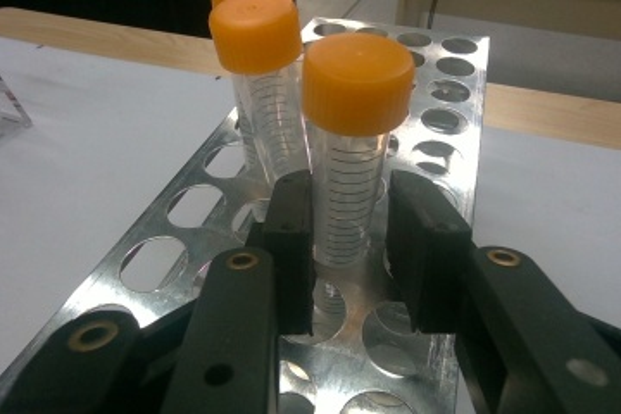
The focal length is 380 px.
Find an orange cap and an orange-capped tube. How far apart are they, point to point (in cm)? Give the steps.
Orange cap: pixel (254, 25), depth ≈ 8.2 cm
Orange-capped tube: pixel (357, 69), depth ≈ 6.0 cm
Gap across the image ≈ 2.8 cm
Depth gap = 8.2 - 6.0 = 2.2 cm
Distance = √(gap across the image² + depth gap²) = √(2.8² + 2.2²) = 3.6 cm
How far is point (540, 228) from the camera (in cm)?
20.8
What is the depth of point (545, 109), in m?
0.319
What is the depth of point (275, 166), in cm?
10.7
